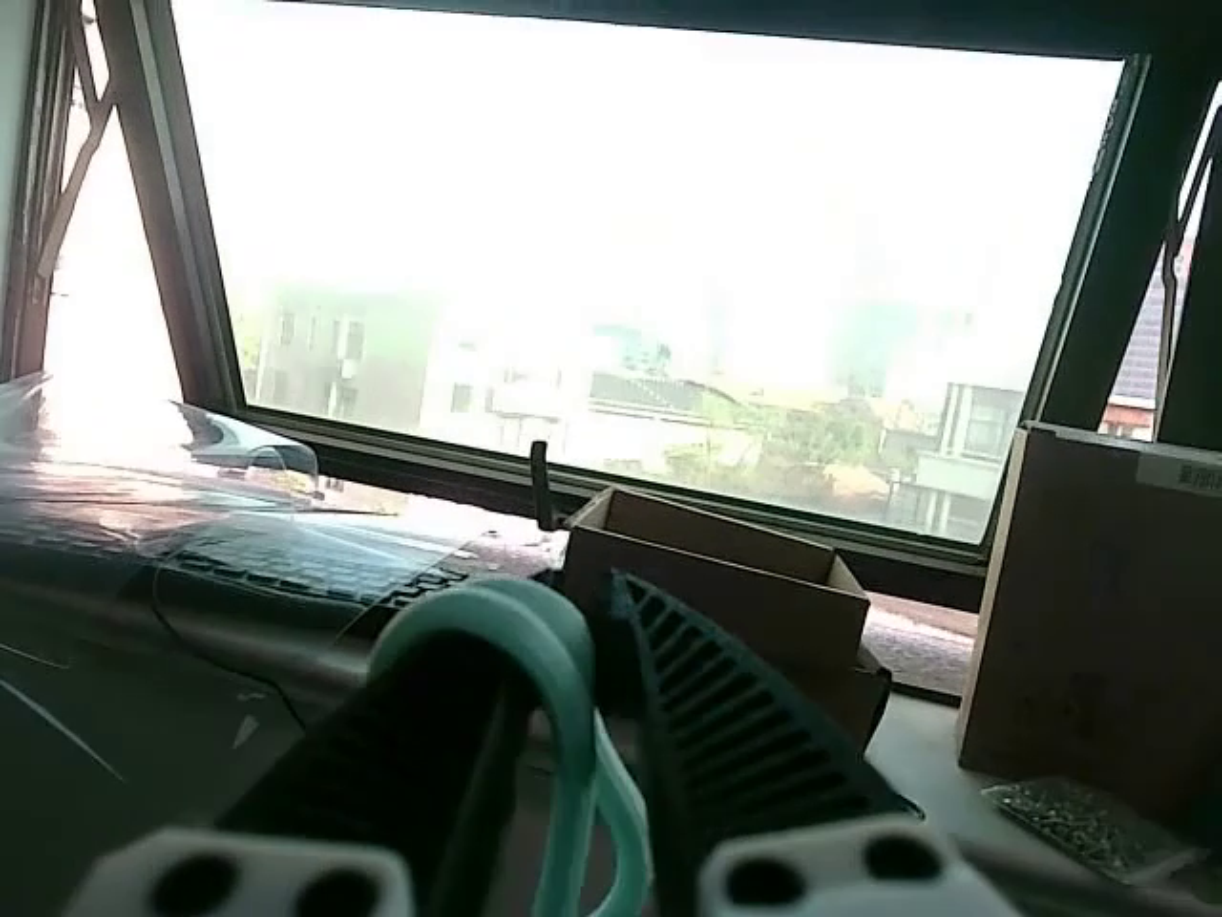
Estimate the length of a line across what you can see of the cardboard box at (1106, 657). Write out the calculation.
Physical span ≈ 15.7 cm
Edges: (1082, 781), (1148, 443)
Apparent span = √((1148 − 1082)² + (781 − 443)²) = 344 px
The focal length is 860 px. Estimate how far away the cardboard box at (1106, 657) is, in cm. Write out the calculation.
Depth = focal length × physical span / apparent span = 860 × 15.7 / 344 = 39.2 cm
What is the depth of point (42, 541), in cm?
43.3
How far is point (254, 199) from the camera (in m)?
0.71
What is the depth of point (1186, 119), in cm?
53.8
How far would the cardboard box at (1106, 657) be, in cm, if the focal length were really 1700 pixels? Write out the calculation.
Depth = focal length × physical span / apparent span = 1700 × 15.7 / 344 = 77.6 cm
